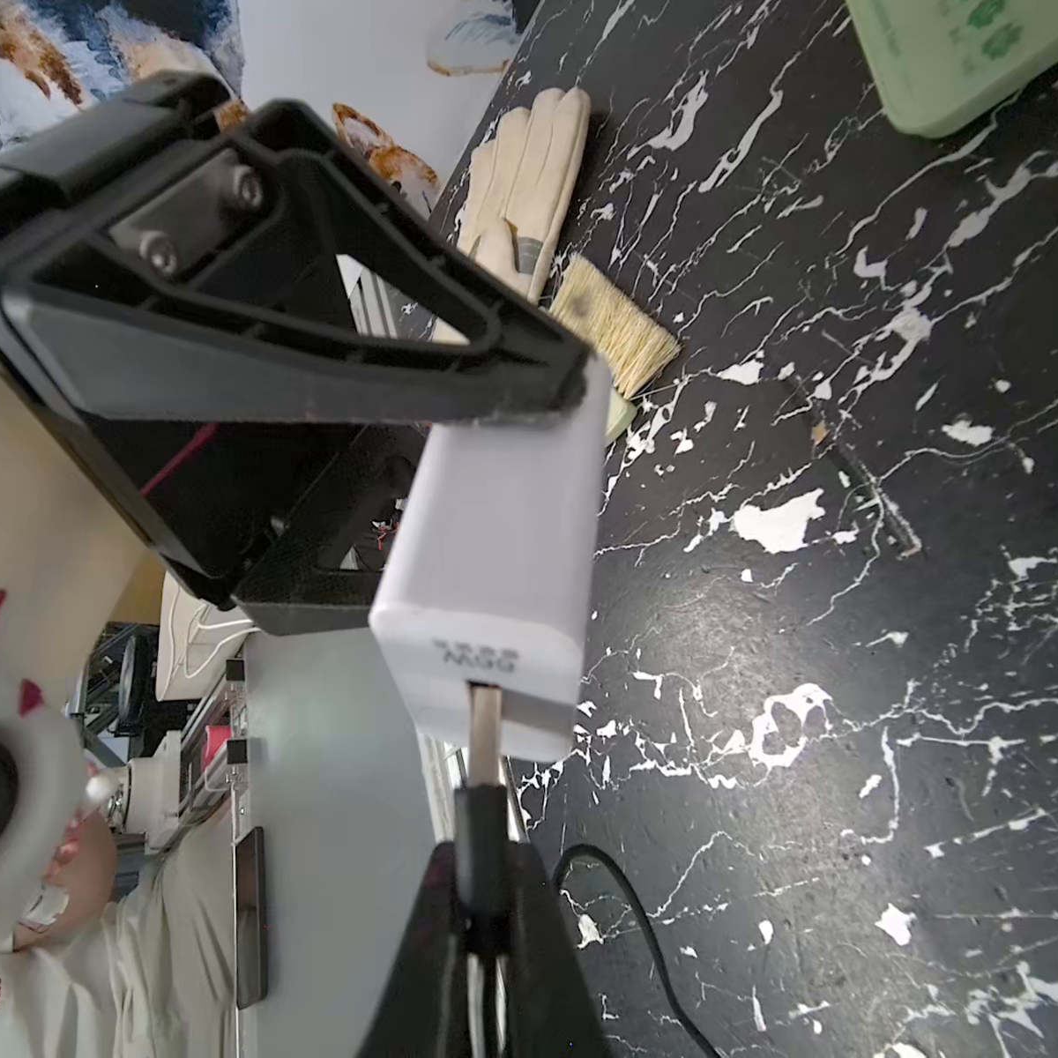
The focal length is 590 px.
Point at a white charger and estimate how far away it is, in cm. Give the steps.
Position in the image: (478, 614)
Edge pixels: (395, 541), (591, 560)
Span in the image = sqrt((591 - 395)**2 + (560 - 541)**2) = 197 px
True span ~ 2.4 cm
Distance from the camera = focal length * true span / span in the image = 590 * 2.4 / 197 = 7.2 cm
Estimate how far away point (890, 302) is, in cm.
24.3
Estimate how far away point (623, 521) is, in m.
0.338
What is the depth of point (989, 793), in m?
0.198
